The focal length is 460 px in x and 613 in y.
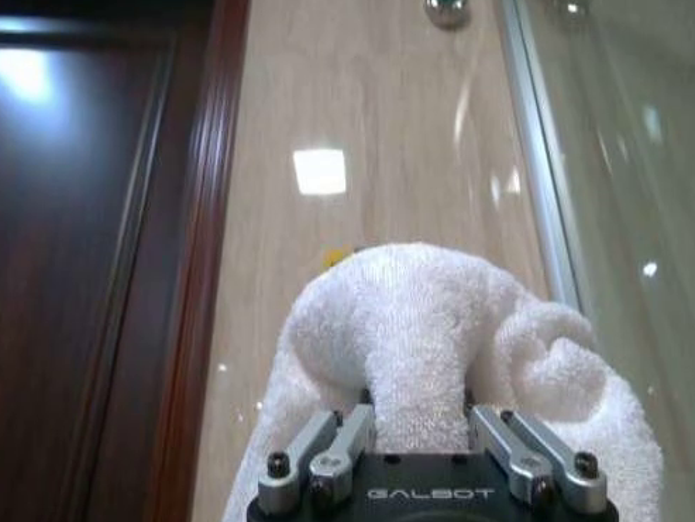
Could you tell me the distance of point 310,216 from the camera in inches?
29.72

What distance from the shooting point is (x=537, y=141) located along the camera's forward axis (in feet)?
2.490

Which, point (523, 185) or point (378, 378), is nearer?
point (378, 378)

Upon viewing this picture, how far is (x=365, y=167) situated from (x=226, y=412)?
1.205ft

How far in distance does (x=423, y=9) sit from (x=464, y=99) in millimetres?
199

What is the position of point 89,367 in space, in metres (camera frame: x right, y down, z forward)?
(-0.407, 0.127, 0.774)

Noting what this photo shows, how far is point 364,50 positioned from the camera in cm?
89.2

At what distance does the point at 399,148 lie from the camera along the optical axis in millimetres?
800

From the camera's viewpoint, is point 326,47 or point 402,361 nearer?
point 402,361

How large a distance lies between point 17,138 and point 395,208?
75.5 cm

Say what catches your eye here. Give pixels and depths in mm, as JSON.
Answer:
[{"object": "towel", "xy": [429, 330], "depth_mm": 200}]

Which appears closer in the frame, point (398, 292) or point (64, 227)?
point (398, 292)

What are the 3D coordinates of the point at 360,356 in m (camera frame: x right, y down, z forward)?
(0.007, 0.033, 0.218)

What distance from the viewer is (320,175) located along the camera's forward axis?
30.88 inches

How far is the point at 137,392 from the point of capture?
752 millimetres

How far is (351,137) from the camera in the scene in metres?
0.813

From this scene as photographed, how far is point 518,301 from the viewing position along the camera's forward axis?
0.220 meters

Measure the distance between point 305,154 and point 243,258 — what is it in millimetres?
177
